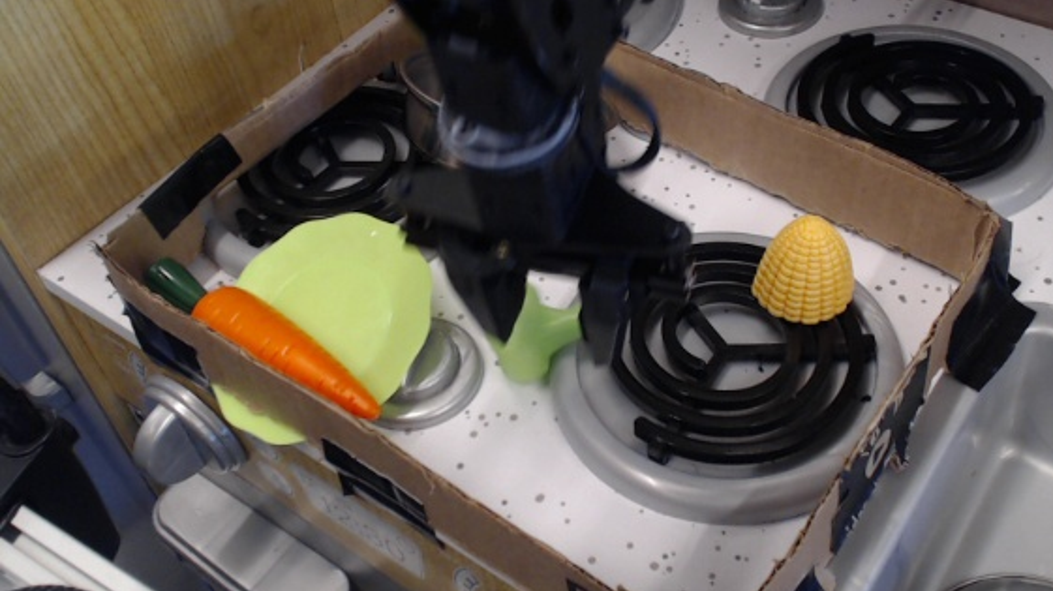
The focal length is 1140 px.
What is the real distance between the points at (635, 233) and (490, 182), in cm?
4.6
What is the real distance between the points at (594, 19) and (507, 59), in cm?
3.0
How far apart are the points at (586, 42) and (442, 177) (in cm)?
8.5
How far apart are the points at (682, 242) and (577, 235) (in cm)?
3.2
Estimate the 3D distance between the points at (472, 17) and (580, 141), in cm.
6.8
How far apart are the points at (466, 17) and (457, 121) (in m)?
0.035
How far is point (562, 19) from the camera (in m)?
0.290
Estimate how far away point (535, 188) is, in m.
0.328
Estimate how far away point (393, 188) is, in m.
0.364
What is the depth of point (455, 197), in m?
0.359
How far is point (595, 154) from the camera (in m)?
0.365
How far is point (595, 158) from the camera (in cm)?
36.4
